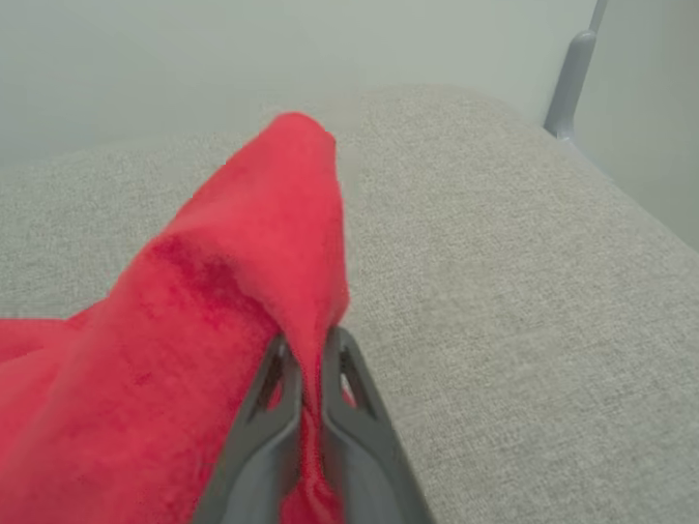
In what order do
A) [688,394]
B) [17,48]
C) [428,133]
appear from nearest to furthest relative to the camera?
1. [688,394]
2. [428,133]
3. [17,48]

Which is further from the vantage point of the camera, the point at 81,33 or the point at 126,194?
the point at 81,33

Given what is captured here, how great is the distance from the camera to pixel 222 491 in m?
0.06

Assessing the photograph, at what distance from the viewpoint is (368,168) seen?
0.33 meters

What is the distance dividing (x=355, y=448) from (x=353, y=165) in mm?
275

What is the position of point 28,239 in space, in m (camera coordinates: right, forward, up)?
(-0.180, 0.270, 0.013)

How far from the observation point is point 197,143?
35.2cm

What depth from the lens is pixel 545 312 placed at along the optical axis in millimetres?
252

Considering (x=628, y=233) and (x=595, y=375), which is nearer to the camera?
(x=595, y=375)

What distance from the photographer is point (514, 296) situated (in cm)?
25.8

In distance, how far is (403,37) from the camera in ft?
2.30

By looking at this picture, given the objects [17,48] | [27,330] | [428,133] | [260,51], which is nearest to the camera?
[27,330]

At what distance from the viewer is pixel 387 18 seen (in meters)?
0.68

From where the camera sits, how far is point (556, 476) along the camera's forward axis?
192mm

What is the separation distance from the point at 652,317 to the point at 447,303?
9.7cm

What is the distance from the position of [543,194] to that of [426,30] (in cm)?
46.4

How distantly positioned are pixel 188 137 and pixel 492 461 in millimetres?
286

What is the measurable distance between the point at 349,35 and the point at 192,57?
20.0 centimetres

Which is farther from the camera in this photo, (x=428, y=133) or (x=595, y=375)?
(x=428, y=133)

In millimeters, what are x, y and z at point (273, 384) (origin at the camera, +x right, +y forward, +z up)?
(-13, 88, -22)

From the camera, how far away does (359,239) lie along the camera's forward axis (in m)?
0.28

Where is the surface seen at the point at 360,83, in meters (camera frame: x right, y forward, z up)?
(0.013, 0.719, 0.240)

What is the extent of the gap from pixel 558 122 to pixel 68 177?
788 millimetres
